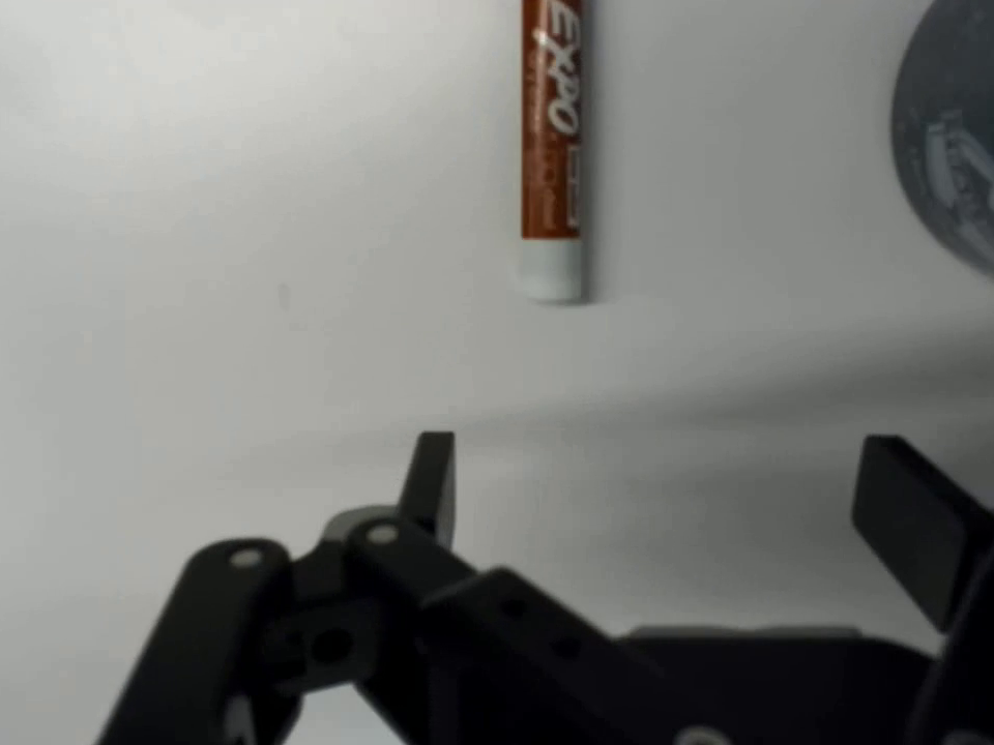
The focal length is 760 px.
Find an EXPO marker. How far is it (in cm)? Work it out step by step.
Pixel: (552, 149)
Edges: (521, 152), (580, 152)
Size in the image = 580 - 521 = 59 px
True size ~ 1.6 cm
Distance from the camera = focal length * true size / size in the image = 760 * 1.6 / 59 = 20.6 cm
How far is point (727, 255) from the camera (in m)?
0.218
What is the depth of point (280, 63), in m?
0.221
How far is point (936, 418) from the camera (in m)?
0.223
